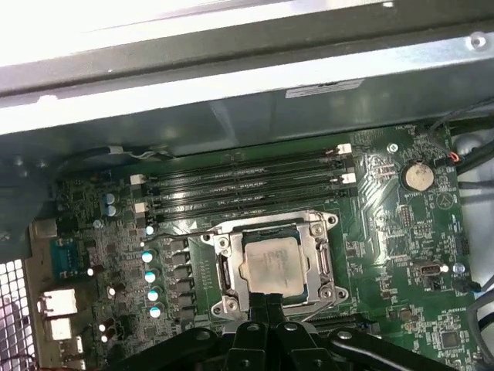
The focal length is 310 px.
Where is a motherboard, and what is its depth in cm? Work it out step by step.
Position in the image: (342, 223)
Opposite edges: (59, 282), (467, 244)
Span in the image = sqrt((467 - 59)^2 + (282 - 244)^2) = 410 px
Actual span: about 29.7 cm
Depth = focal length * actual span / span in the image = 310 * 29.7 / 410 = 22.5 cm
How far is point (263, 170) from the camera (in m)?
0.228
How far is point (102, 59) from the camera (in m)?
0.081
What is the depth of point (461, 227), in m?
0.224
